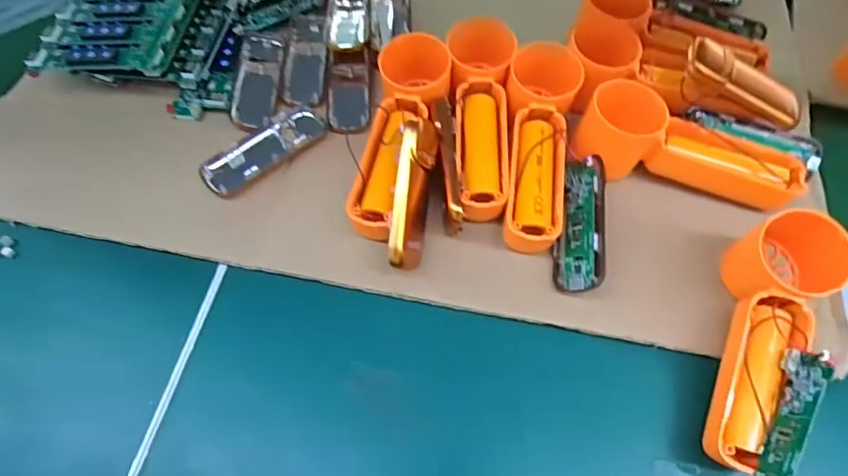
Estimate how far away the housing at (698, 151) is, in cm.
30.6
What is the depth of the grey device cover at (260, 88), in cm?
35.2
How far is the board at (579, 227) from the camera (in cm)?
29.1
